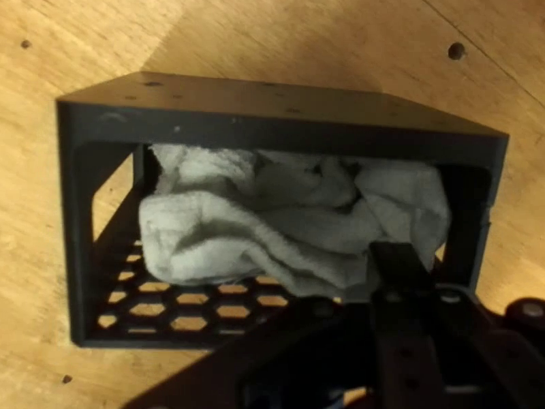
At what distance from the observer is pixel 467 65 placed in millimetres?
274

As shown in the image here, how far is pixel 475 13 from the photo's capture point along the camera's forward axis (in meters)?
0.27

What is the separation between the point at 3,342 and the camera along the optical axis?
30.6cm

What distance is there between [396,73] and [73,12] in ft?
0.55

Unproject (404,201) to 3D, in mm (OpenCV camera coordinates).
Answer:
(50, -1, 187)

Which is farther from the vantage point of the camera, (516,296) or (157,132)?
(516,296)

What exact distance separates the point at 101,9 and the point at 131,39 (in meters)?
0.02

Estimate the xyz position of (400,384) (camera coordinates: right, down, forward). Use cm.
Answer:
(2.3, 3.2, 8.7)

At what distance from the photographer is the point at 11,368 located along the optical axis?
0.31 metres

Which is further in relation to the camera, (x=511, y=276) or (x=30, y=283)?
(x=511, y=276)

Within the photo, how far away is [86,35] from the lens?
0.26 m

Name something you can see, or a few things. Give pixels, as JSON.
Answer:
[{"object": "crumpled white cloth", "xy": [244, 238]}]

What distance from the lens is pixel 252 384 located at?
9.6 centimetres

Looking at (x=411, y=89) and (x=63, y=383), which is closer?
(x=411, y=89)

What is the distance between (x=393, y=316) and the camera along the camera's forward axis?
4.60 inches

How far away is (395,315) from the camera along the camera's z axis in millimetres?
118

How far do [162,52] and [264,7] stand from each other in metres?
0.06

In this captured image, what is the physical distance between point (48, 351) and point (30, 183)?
10.5 cm
